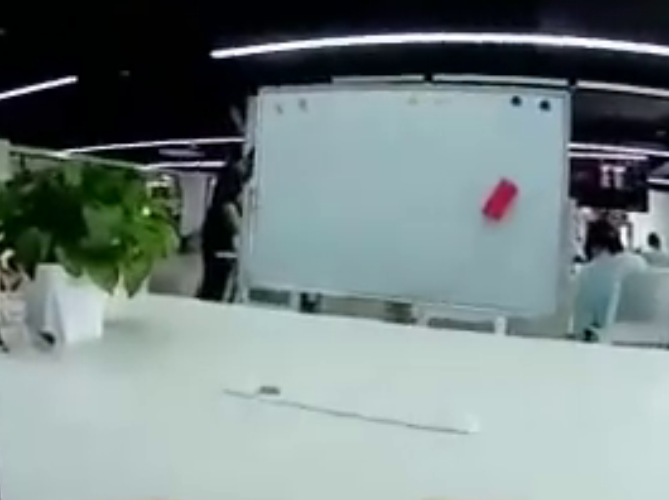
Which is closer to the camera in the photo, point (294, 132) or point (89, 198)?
point (89, 198)

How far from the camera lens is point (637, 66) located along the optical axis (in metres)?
4.256

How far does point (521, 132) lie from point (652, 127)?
498.2 cm

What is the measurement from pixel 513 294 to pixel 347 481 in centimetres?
105.0

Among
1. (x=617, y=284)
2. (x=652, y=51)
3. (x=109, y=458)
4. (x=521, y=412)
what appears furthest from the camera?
(x=652, y=51)

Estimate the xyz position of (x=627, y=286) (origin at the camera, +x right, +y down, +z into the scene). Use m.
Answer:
(1.394, 0.159, 2.253)

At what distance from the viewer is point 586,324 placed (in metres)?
2.461

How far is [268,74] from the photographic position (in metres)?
5.086

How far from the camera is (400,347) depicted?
95.4 cm

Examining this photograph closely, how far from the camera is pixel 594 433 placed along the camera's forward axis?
52.7 cm

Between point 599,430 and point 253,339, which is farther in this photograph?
point 253,339

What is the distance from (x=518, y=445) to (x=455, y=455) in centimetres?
7.8

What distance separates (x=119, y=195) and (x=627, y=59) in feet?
15.561

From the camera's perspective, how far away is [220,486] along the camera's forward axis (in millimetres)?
387

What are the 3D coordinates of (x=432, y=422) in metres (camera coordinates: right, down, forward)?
(0.113, 0.192, 0.569)

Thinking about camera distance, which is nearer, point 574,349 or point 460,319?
point 574,349

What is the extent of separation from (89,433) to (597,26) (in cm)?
426.8

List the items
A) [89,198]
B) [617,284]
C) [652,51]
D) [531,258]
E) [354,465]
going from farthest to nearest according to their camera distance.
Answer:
[652,51] → [617,284] → [531,258] → [89,198] → [354,465]

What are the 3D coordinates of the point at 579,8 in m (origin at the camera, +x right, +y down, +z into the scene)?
(1.812, -1.742, 3.299)

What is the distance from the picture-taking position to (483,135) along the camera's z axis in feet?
4.486

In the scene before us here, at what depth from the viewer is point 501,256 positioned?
136.1 centimetres

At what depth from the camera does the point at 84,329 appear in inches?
32.24

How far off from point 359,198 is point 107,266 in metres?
0.842
